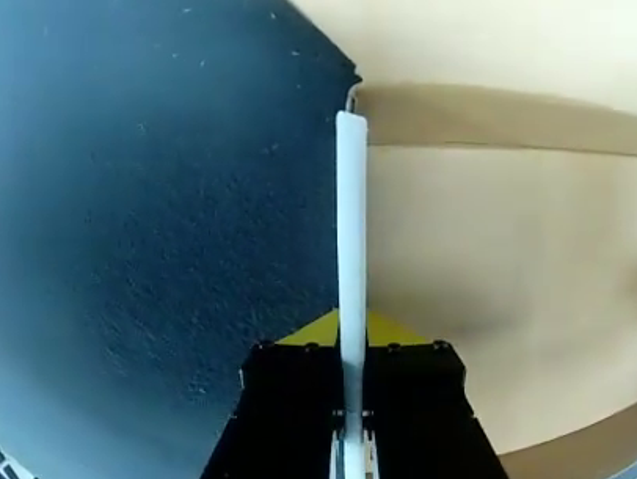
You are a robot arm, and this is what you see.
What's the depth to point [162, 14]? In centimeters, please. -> 10.3 centimeters
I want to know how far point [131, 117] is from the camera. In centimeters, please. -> 10.9 centimeters
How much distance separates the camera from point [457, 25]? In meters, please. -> 0.095 meters
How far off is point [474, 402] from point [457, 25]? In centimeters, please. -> 14.6 centimeters
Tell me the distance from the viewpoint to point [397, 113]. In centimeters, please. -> 9.8 centimeters
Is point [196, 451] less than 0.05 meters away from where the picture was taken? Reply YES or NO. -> NO
